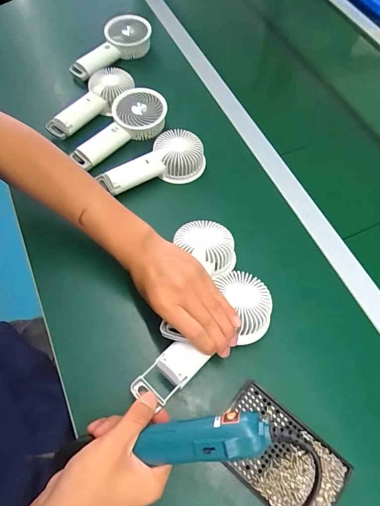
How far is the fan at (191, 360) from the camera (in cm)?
37.5
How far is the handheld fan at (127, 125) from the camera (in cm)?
54.6
